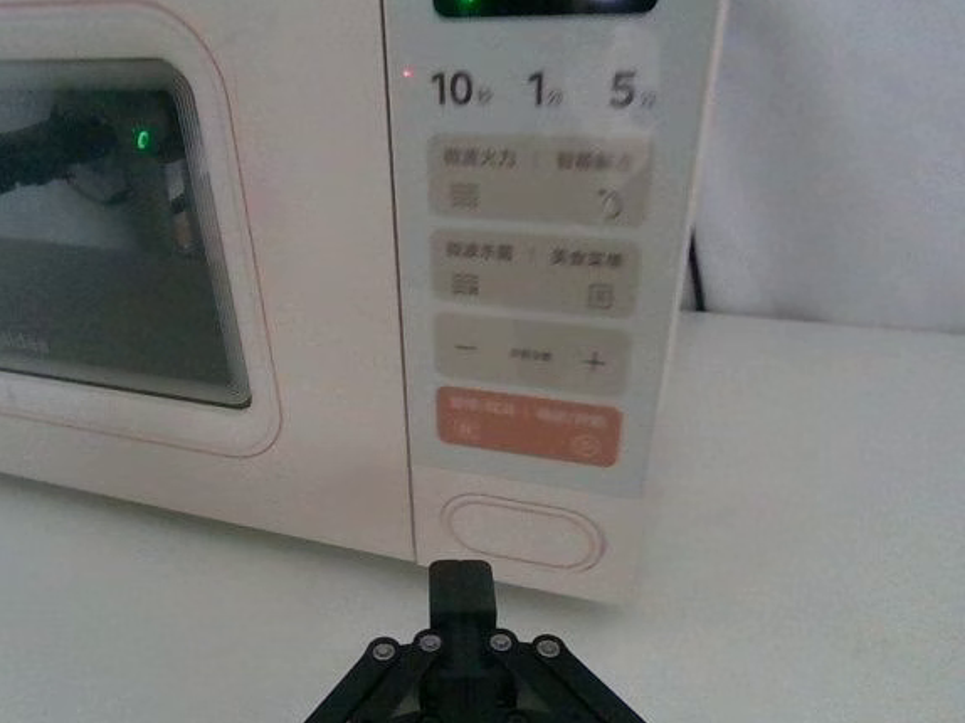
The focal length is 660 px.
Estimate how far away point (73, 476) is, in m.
0.300
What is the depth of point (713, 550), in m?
0.282
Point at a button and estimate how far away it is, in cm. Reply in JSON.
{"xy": [511, 532], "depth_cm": 23.5}
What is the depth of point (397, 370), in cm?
21.7
